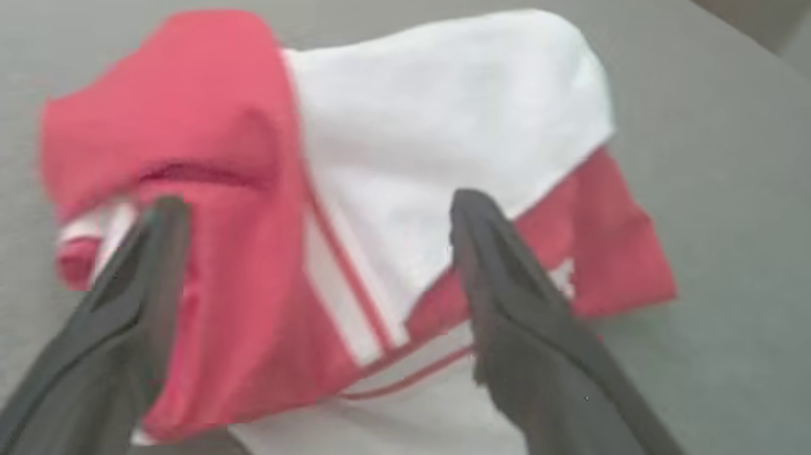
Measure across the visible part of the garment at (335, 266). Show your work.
Physical span ~ 14.7 cm
Edges: (241, 441), (470, 18)
Span in pixels = sqrt((470 - 241)**2 + (441 - 18)**2) = 481 px
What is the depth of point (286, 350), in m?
0.16
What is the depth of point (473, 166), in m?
0.19
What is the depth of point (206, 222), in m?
0.16
